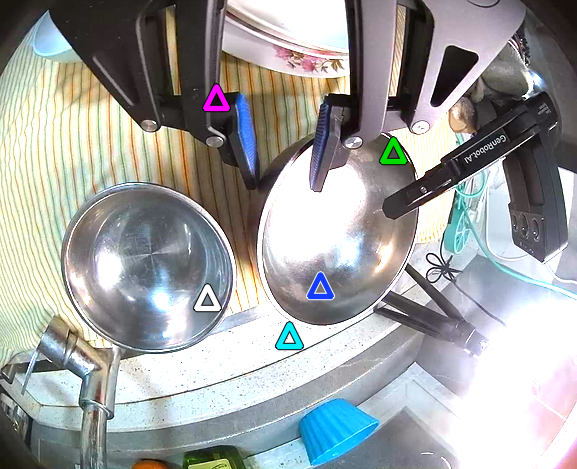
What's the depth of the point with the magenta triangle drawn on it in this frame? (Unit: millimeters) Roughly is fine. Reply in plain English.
Approximately 63 millimeters.
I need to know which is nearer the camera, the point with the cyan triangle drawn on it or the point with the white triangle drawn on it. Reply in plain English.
Should be the point with the white triangle drawn on it.
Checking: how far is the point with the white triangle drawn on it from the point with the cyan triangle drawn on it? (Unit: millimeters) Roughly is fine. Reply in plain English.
Roughly 163 millimeters in a straight line.
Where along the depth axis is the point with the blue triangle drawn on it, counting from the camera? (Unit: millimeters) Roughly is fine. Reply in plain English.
Estimated at 161 millimeters.
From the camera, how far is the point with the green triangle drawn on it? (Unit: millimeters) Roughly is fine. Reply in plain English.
Around 136 millimeters.
